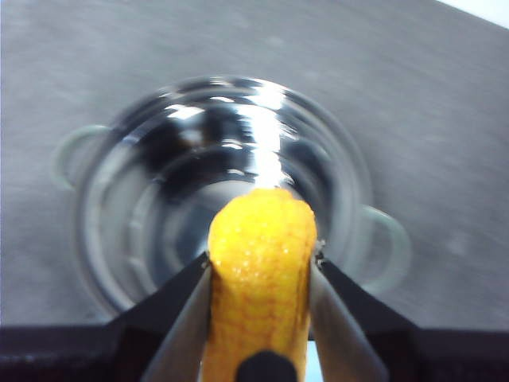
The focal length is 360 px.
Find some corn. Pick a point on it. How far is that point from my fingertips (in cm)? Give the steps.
Where the fingertips would meet: at (260, 259), depth ≈ 13.4 cm
Corn: at (262, 235), depth ≈ 11.4 cm
Ahead = object depth − fingertip depth = 11.4 − 13.4 = -2.0 cm
Right of the fingertips ≈ 0.1 cm
Down from the fingertips ≈ -1.1 cm
Total distance = √(ahead² + right² + down²) = √((-2.0)² + 0.1² + (-1.1)²) = 2.3 cm
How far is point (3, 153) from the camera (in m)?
0.469
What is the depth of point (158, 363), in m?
0.076
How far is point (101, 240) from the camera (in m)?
0.295
